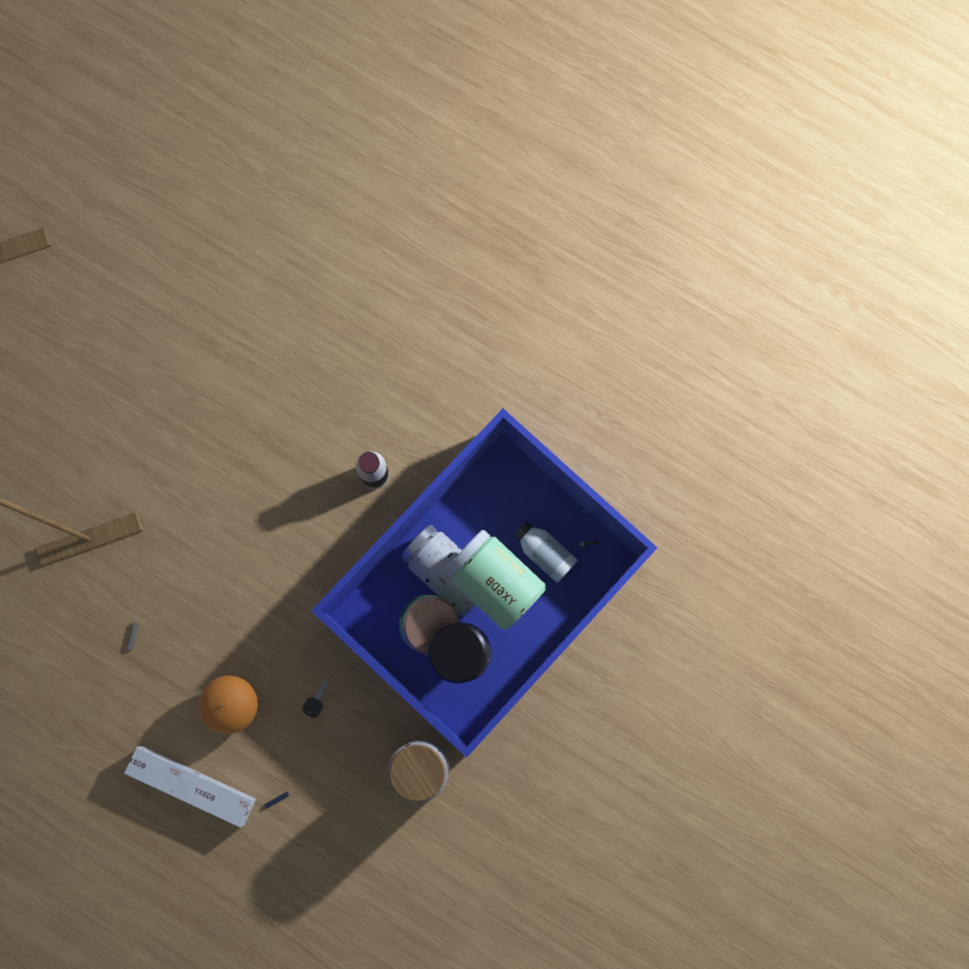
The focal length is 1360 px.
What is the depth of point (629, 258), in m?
2.131
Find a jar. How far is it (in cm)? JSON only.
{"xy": [433, 564], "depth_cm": 197.8}
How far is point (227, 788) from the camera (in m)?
1.968
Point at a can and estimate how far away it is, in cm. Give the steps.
Location: (459, 652)
Endpoints: (429, 653), (490, 653)
Size in pixels = 490 - 429 = 61 px
Real size ≈ 8.8 cm
Distance from the camera = focal length · real size / size in pixels = 1360 · 8.8 / 61 = 196.2 cm
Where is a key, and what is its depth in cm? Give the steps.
Location: (315, 703)
Endpoints: (308, 715), (325, 680)
Size in pixels = √((325 - 308)² + (715 - 680)²) = 39 px
Real size ≈ 5.7 cm
Distance from the camera = focal length · real size / size in pixels = 1360 · 5.7 / 39 = 198.8 cm
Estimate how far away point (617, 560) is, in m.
2.051
